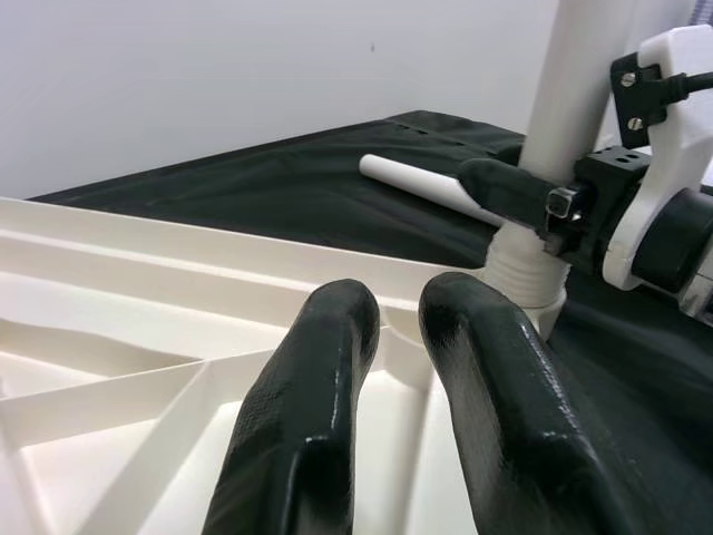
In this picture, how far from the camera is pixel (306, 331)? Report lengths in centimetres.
7.1 cm.

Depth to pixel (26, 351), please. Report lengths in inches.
9.5 in.

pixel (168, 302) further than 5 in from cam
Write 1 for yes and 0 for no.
1

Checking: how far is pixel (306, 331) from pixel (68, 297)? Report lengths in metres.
0.276 m.

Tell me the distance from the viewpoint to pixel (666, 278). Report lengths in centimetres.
18.5 cm.

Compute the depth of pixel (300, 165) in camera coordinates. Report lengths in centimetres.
52.9 cm.

